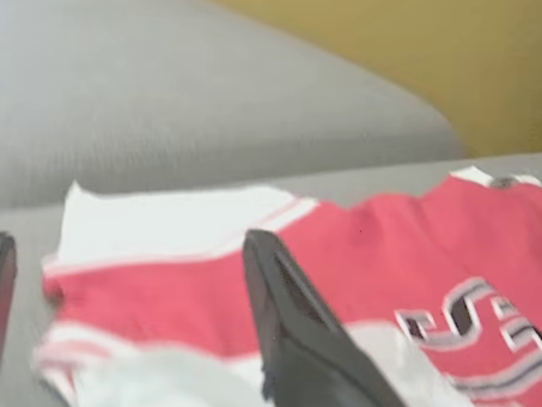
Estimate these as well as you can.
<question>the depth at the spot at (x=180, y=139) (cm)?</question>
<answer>About 53.7 cm</answer>
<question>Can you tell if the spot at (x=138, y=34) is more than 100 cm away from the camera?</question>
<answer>No</answer>
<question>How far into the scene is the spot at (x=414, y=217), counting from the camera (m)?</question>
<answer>About 0.332 m</answer>
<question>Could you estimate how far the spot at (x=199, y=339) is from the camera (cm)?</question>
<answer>About 22.4 cm</answer>
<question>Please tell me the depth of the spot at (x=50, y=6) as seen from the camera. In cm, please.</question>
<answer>About 82.8 cm</answer>
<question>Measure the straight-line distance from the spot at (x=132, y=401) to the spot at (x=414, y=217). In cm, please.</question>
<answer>About 19.3 cm</answer>
